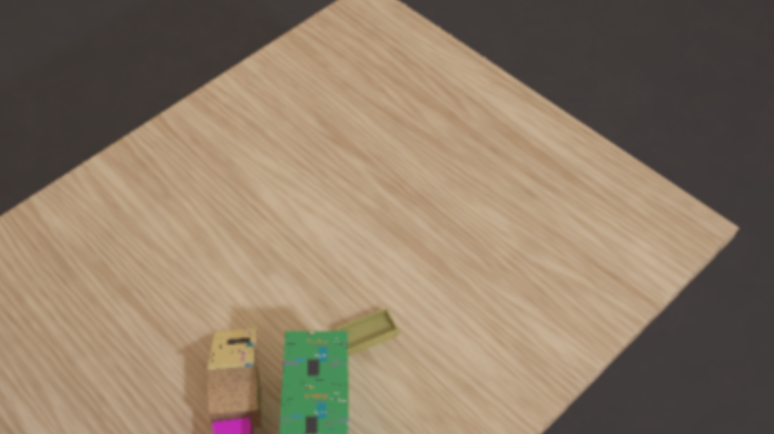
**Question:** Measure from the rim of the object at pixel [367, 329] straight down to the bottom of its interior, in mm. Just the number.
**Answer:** 14

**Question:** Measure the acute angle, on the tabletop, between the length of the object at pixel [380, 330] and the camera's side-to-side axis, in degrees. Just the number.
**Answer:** 26

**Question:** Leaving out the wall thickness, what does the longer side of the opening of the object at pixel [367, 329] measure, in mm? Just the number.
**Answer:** 68

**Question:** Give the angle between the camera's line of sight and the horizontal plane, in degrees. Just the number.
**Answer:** 54

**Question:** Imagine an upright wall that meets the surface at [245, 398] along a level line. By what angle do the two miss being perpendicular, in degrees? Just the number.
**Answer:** 0

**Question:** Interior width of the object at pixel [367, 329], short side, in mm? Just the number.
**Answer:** 31

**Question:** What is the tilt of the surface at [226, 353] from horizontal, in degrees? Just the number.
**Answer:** 38

